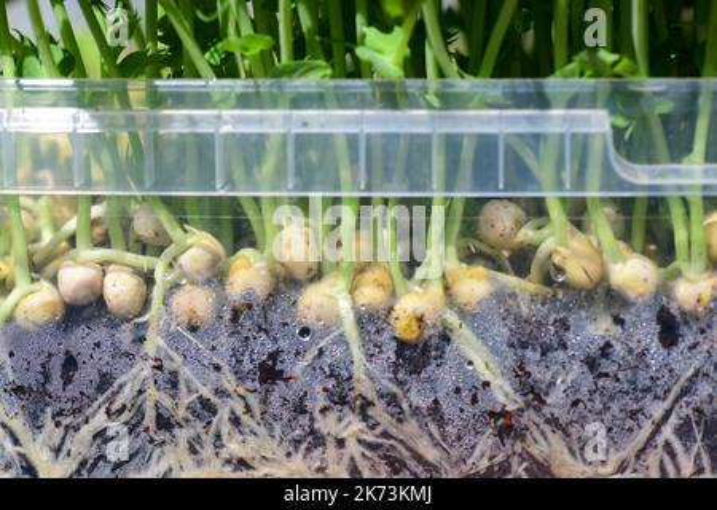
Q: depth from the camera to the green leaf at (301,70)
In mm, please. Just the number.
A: 304
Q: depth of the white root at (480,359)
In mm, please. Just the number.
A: 307
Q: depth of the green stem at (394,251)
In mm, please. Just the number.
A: 306
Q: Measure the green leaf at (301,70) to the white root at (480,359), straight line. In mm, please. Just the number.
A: 58
